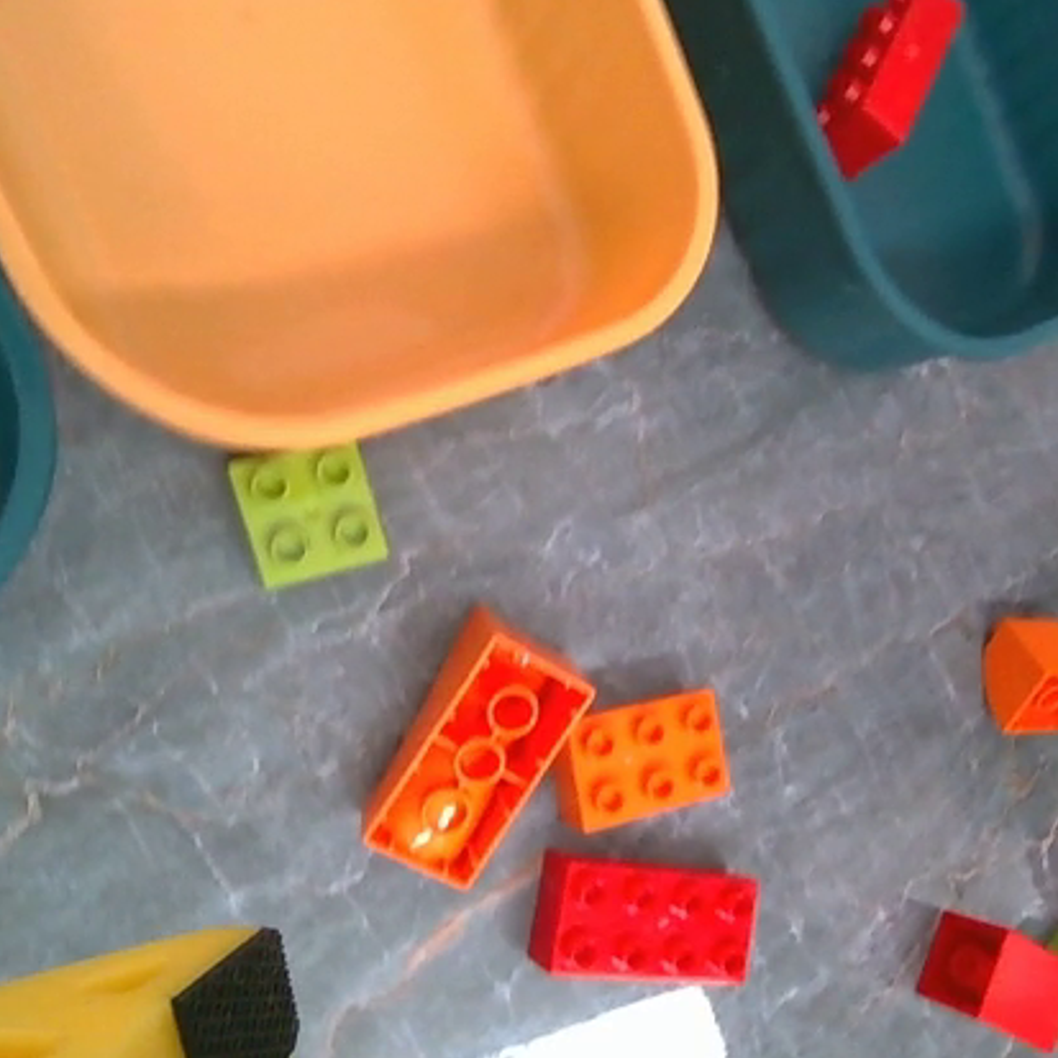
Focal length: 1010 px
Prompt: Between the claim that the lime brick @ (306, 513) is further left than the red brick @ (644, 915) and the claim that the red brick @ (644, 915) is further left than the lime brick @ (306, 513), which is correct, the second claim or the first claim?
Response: the first claim

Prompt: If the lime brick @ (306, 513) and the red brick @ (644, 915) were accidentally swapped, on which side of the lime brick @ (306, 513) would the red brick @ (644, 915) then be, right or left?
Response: left

